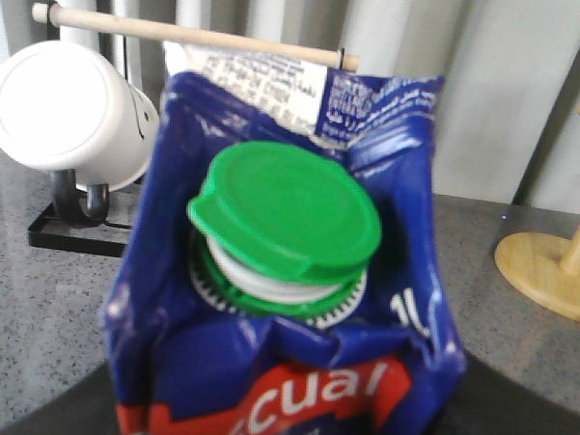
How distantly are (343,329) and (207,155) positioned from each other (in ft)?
0.126

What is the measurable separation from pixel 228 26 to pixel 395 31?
0.172m

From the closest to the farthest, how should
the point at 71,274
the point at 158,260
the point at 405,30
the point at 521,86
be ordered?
the point at 158,260 < the point at 71,274 < the point at 405,30 < the point at 521,86

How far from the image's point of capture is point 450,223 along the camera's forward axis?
53.9 centimetres

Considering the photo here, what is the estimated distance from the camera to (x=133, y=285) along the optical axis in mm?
62

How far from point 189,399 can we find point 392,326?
0.031m

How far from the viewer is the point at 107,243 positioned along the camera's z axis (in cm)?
38.5

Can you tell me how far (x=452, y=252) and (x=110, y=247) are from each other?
32.8 centimetres

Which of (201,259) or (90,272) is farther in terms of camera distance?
(90,272)

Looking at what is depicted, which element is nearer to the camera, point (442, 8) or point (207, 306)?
point (207, 306)

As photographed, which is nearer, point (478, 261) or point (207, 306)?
point (207, 306)

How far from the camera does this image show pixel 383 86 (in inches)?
3.69

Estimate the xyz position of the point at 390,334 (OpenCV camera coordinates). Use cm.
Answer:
(1.5, 1.7, 7.0)

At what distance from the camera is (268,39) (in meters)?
0.479

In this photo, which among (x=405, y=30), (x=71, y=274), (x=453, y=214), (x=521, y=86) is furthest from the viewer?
(x=453, y=214)

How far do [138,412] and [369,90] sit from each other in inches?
2.74

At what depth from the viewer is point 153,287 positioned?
6.5cm

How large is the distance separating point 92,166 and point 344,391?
0.278 m

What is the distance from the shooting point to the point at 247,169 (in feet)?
0.256

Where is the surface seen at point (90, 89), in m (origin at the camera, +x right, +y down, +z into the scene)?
(-0.123, -0.079, 0.293)

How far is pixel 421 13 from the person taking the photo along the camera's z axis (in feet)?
1.521

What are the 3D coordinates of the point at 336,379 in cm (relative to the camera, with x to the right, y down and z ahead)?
(0.7, 2.5, 7.4)

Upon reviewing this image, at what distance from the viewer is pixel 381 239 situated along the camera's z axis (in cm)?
8.3
